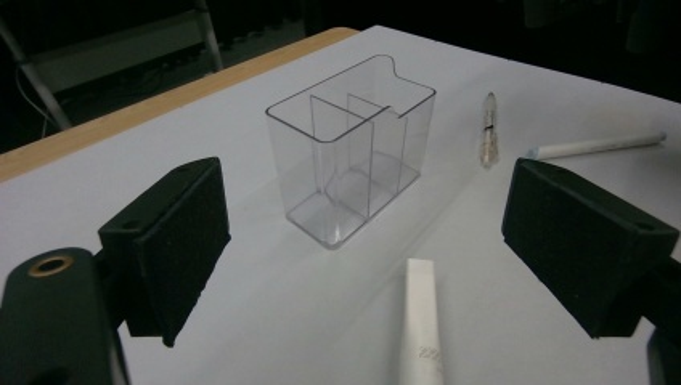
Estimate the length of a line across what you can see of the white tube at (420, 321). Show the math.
Physical size ≈ 2.0 cm
Opposite edges: (403, 321), (437, 321)
Apparent size = 437 − 403 = 34 px
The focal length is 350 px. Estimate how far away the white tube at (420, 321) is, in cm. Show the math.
Depth = focal length × physical size ÷ apparent size = 350 × 2.0 ÷ 34 = 20.6 cm
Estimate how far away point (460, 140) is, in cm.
37.6
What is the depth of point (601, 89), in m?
0.445
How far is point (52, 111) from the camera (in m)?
1.445
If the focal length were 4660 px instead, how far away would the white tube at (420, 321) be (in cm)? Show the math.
Depth = focal length × physical size ÷ apparent size = 4660 × 2.0 ÷ 34 = 274.1 cm
